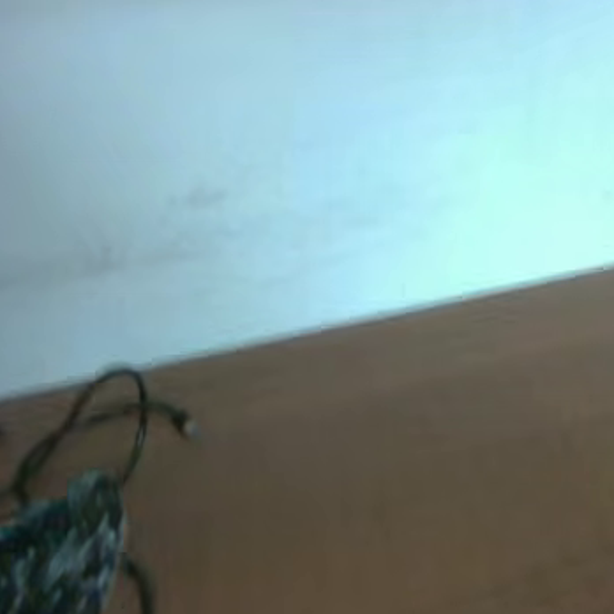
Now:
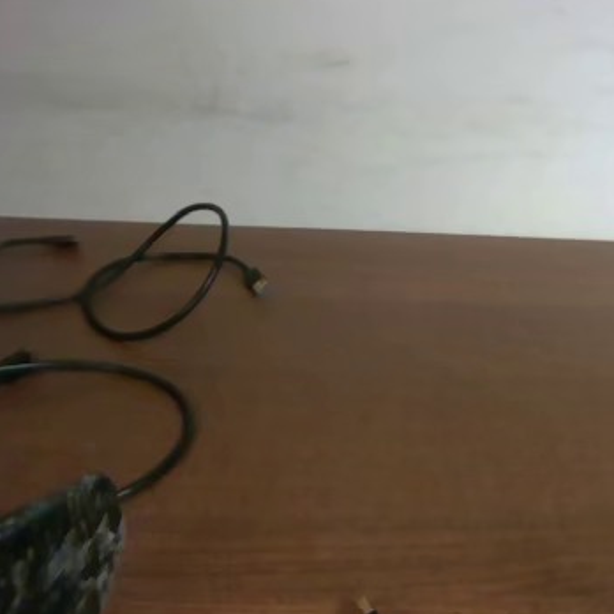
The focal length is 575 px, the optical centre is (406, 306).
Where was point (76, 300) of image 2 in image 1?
[12, 492]
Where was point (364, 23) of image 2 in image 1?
[230, 162]
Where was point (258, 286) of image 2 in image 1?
[188, 428]
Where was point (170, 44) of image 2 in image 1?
[52, 221]
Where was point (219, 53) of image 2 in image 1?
[101, 218]
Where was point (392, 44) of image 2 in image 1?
[261, 174]
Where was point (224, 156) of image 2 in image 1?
[129, 306]
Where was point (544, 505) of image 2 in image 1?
[482, 578]
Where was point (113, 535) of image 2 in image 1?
on the gripper
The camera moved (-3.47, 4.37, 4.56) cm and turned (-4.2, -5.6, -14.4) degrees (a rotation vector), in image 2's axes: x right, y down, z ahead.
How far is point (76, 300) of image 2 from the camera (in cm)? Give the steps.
Same point in image 1: (12, 492)
Lens distortion: small
Corrected for the turn = (12, 492) rotated by (4.2, 5.6, 14.4) degrees = (68, 349)
Parallax in y = 349 - 300 = 49 px
Pixels from centre = 349 - 306 = 43 px
Depth = (focal length * move down - pixels from centre * move ahead) / parallax = (575 * 4.37 - 43 * 4.56) / 49 = (2512.75 - 196.08) / 49 = 2316.67 / 49 = 47.3 cm
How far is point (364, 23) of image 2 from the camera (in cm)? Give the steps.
Same point in image 1: (230, 162)
Lens distortion: small
Corrected for the turn = (230, 162) rotated by (4.2, 5.6, 14.4) degrees = (332, 88)
Parallax in y = 88 - 23 = 65 px
Pixels from centre = 88 - 306 = -218 px
Depth = (focal length * move down - pixels from centre * move ahead) / parallax = (575 * 4.37 - (-218) * 4.56) / 65 = (2512.75 - (-994.08)) / 65 = 3506.83 / 65 = 54.0 cm
